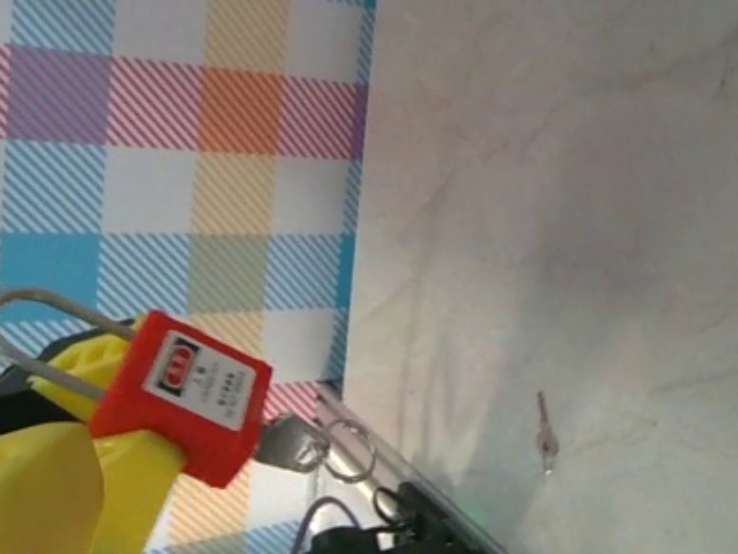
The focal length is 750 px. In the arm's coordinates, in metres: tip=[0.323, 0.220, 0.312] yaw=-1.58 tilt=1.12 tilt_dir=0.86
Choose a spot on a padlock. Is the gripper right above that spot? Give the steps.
Padlock: at (184, 386)
Spot straight below the gripper: right of the picture
Error right in the picture ≈ -0.146 m
Error up in the picture ≈ -0.003 m
Picture right, in the arm's axes = (cos(yaw), sin(yaw)) = (cos(-1.58), sin(-1.58)) = (-0.009, -1.000)
Picture up, in the arm's axes = (-sin(yaw), cos(yaw)) = (1.000, -0.009)
Move = error right · picture right + error up · picture up = -0.146 · (-0.009, -1.000) + (-0.003) · (1.000, -0.009) = (-0.002, 0.146) m
Goal = tip + move = (0.323, 0.220) + (-0.002, 0.146) = (0.321, 0.366) m
Length of the move = √((-0.002)² + 0.146²) = 0.146 m
Lined up (within 0.02 m)? 0.146 ≥ 0.02, so no
